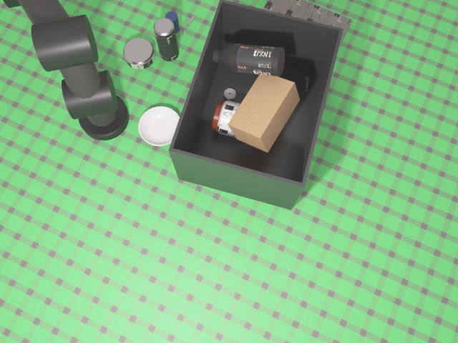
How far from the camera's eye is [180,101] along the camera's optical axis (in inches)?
50.31

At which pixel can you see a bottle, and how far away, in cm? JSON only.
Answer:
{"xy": [252, 59], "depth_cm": 106.7}

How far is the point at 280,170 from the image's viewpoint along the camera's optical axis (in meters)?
1.22

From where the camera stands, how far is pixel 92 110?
1.10 metres

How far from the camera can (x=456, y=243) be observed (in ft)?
3.82

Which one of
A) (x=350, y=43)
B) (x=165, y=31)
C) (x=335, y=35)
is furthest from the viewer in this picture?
(x=350, y=43)

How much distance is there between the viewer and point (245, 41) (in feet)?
4.07

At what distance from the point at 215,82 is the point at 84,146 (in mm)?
391

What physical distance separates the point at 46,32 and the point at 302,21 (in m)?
0.57

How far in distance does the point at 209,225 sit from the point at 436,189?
59.3 cm

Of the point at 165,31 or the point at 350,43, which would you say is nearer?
the point at 165,31

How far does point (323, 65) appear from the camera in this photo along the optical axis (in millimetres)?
1246

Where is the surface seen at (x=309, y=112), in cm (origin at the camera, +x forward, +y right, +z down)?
(126.6, 21.8, -16.0)

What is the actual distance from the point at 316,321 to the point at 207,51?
0.69 meters

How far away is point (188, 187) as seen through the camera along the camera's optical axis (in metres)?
1.21

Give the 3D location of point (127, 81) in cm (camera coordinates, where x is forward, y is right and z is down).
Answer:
(129.5, -28.1, -24.9)

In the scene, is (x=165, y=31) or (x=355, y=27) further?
(x=355, y=27)

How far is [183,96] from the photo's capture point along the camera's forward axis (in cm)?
128.2
